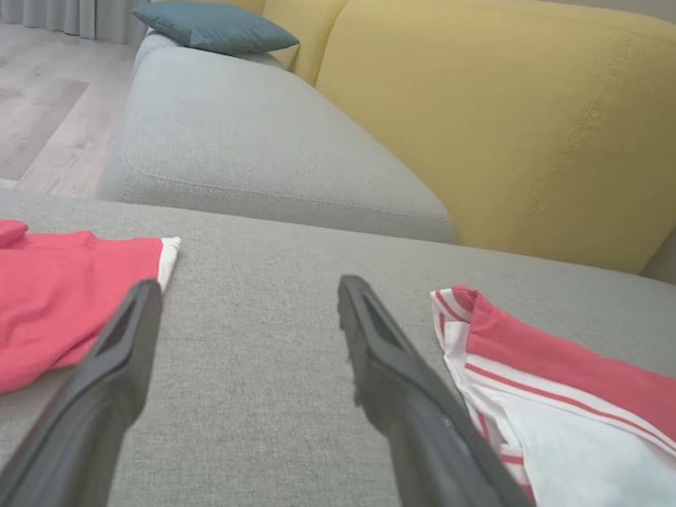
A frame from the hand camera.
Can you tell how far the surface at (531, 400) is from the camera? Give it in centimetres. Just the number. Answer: 28.4
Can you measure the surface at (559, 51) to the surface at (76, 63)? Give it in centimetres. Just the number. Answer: 249.2
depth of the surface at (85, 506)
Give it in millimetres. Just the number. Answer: 56
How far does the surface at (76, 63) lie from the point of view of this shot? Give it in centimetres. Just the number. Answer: 227.9
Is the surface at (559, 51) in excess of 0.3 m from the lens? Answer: Yes.
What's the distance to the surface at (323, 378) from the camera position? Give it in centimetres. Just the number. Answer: 27.4
